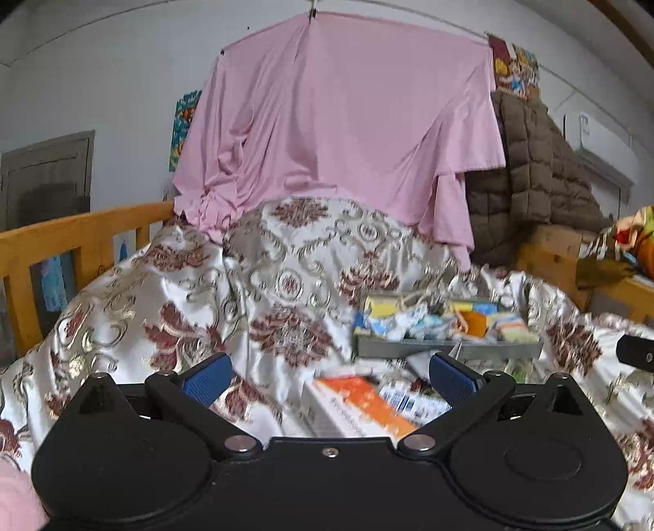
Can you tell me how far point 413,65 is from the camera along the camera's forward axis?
1.088 m

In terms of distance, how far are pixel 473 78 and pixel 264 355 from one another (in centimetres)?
145.0

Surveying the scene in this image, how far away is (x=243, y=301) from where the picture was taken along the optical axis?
0.455 meters

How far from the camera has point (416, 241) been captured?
0.844 meters

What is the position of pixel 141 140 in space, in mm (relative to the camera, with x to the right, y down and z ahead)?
(-875, -653, 1105)

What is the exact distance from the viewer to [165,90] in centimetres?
104.8

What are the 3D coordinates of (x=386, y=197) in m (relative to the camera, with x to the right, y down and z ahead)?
(0.219, -0.335, 1.176)

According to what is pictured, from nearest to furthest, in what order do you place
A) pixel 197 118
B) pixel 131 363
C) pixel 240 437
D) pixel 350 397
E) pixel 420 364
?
pixel 240 437
pixel 131 363
pixel 350 397
pixel 420 364
pixel 197 118

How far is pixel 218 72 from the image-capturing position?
1.015 meters

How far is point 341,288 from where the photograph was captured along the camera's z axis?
28.60 inches

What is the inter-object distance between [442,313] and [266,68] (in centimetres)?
118.2

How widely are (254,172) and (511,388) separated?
117.0 cm

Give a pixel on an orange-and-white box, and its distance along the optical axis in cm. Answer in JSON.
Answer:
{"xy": [360, 404], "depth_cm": 30.9}

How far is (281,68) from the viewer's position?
105.1 centimetres

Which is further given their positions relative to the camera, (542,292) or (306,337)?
(542,292)

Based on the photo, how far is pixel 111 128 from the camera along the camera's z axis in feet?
3.470

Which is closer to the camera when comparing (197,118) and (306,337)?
(306,337)

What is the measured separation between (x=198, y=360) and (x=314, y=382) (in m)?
0.134
